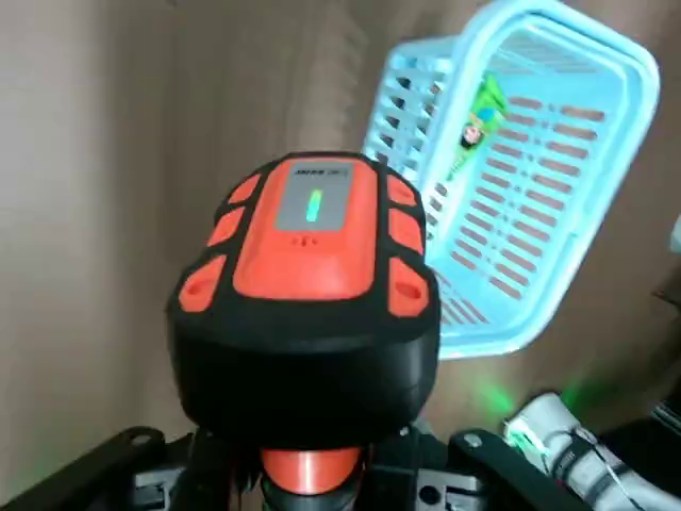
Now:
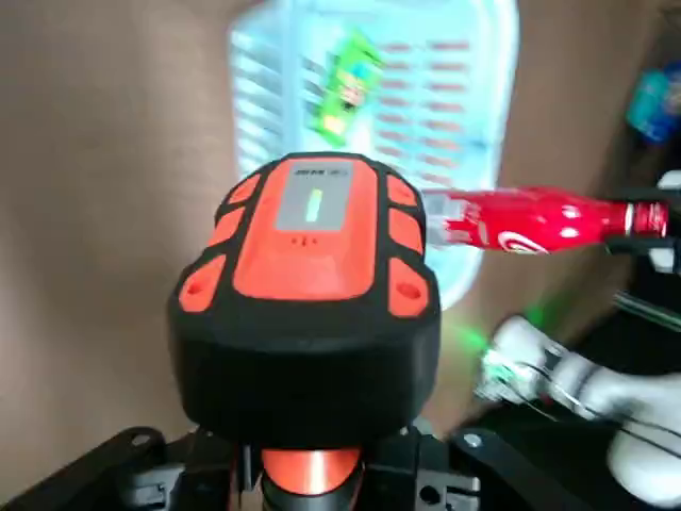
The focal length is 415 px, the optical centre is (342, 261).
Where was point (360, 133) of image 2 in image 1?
[466, 170]
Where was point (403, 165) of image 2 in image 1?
[499, 210]
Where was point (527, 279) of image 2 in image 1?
[573, 358]
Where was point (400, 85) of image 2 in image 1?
[518, 137]
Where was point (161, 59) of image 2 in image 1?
[323, 57]
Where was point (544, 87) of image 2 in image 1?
[645, 177]
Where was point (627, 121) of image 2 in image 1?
out of view
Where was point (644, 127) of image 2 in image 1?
out of view
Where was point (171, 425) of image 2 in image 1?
hidden
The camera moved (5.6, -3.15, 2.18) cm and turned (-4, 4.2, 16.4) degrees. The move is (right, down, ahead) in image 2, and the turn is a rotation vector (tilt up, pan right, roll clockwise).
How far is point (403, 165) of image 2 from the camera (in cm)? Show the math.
Match in image 1: (499, 210)
Lens distortion: small
Without the rotation = (499, 210) rotated by (4, -4.2, -16.4) degrees = (443, 144)
Parallax in x = 443 − 403 = 40 px
Pixels from centre = 443 − 342 = 101 px
Depth = (focal length × move right − pixels from centre × move ahead) / parallax = (415 × 5.6 − 101 × 2.18) / 40 = (2324 − 220.18) / 40 = 2103.82 / 40 = 52.6 cm
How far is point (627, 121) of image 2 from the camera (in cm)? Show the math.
Match in image 1: out of view, so can't triangulate
Depth ≈ 89.7 cm
